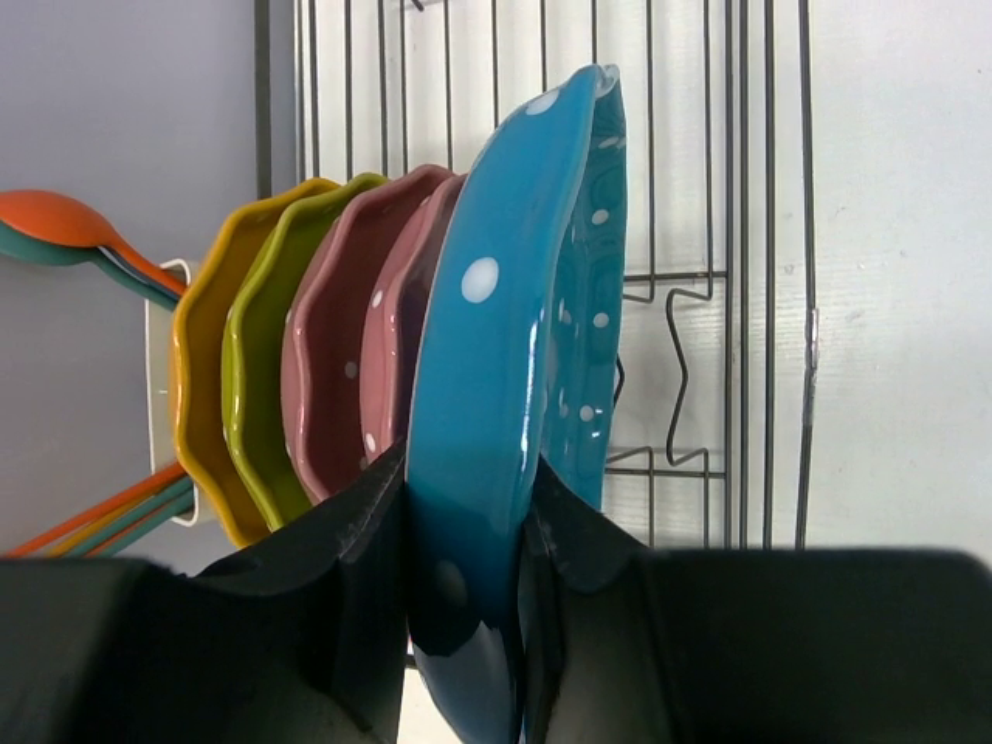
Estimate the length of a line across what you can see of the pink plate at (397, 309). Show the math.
Physical size ≈ 9.5 cm
Opposite edges: (366, 457), (425, 202)
Apparent size = √((425 - 366)² + (457 - 202)²) = 262 px
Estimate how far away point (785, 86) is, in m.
0.327
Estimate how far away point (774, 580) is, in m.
0.033
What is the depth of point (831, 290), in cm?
32.3
